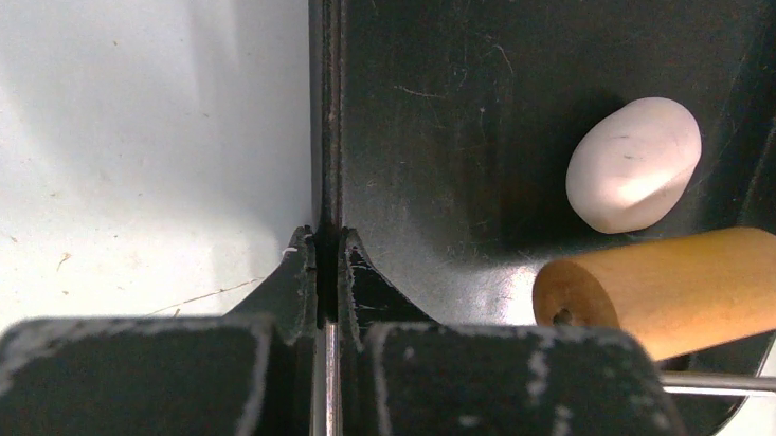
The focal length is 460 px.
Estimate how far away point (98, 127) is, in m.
0.121
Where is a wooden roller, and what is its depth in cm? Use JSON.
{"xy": [687, 290], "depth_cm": 14.3}
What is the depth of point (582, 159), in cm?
16.3
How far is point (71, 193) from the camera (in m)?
0.124
